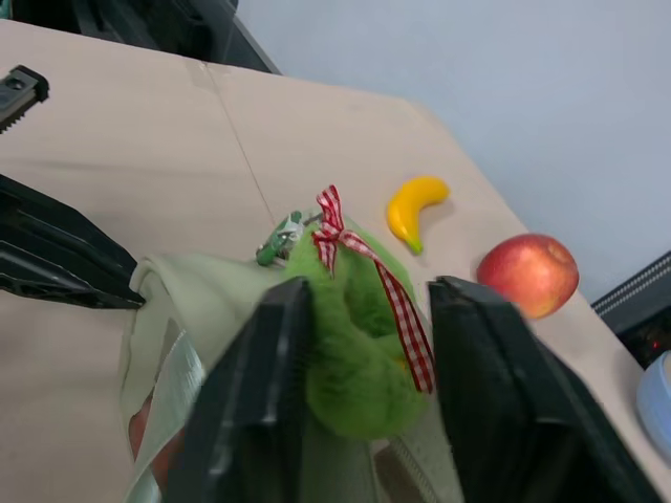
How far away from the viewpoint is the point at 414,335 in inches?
4.04

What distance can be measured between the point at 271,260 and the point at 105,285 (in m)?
0.06

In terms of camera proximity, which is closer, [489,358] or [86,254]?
[489,358]

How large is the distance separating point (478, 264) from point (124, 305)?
0.39 meters

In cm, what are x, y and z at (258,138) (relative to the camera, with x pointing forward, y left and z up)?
(45.4, 7.9, 12.3)

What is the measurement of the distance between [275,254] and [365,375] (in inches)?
2.81

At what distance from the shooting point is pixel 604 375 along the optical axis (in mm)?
431

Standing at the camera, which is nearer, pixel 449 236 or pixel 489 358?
pixel 489 358

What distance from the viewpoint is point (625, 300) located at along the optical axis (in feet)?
2.25

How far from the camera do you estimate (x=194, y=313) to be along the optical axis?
0.11 metres

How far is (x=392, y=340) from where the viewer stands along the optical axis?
10.5 cm

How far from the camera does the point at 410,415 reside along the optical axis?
0.10m

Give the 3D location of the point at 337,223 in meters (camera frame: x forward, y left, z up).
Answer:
(0.115, -0.002, 0.007)

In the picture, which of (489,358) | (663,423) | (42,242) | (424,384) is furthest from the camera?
(663,423)

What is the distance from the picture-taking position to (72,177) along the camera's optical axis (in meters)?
0.31

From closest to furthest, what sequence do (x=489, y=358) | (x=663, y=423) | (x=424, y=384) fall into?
(x=489, y=358) < (x=424, y=384) < (x=663, y=423)

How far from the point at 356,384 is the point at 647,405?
454 mm

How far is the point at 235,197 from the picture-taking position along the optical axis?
38.1 cm

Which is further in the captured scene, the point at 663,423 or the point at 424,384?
the point at 663,423

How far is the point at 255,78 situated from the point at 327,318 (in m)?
0.52

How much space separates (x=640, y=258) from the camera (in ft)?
2.17

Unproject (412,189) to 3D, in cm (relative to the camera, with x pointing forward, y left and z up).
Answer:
(47.0, -9.4, 7.0)

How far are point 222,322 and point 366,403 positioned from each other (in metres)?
0.04
